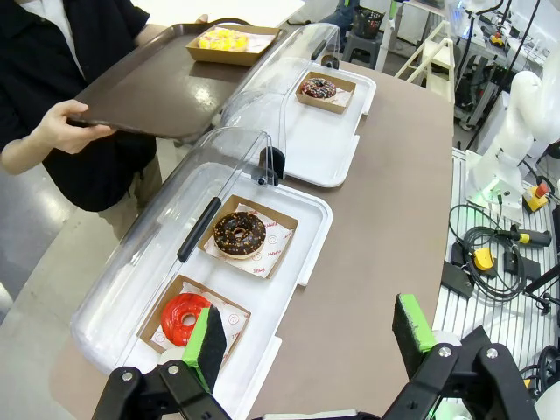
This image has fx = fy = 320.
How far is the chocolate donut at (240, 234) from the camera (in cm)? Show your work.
Physical size ≈ 9.3 cm
Opposite edges: (213, 235), (265, 235)
Size in pixels = 265 − 213 = 52 px
Distance = focal length × physical size ÷ size in pixels = 320 × 9.3 ÷ 52 = 57.2 cm
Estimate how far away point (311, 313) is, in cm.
52.0
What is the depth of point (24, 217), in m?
1.595
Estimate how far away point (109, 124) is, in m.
0.438
